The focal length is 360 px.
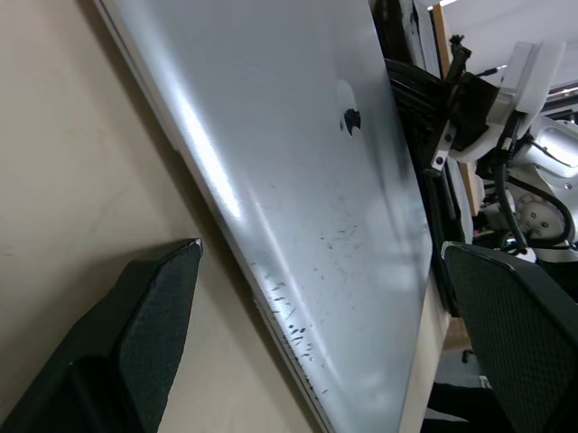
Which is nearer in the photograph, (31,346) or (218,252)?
(31,346)

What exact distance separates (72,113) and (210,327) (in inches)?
2.51

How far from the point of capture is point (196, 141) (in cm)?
9.1

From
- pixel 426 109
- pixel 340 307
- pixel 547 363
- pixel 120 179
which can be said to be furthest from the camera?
pixel 426 109

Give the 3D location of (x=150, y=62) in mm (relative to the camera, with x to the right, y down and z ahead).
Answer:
(-33, -36, 84)

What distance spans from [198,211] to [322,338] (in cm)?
6.5

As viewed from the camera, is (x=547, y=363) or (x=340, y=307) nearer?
(x=547, y=363)

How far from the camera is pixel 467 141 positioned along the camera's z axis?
263mm

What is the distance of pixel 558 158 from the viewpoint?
0.272 m

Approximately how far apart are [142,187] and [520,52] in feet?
0.762

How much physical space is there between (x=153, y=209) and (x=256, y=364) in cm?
5.9

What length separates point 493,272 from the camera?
0.256 feet

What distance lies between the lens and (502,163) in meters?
0.230

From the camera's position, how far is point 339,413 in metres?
0.131

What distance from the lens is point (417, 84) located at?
0.928ft

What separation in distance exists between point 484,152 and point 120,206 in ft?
0.849

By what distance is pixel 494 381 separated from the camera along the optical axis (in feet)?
0.254

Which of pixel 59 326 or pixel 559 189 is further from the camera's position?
pixel 559 189

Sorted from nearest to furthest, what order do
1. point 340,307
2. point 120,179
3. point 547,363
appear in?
point 547,363 → point 120,179 → point 340,307

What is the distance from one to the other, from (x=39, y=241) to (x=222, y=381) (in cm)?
6.2

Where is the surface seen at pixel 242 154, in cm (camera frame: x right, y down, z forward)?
(-1.3, -1.7, 10.2)

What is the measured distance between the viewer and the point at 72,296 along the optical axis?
7.5cm

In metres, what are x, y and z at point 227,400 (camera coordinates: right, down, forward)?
(-0.018, 0.054, 0.103)
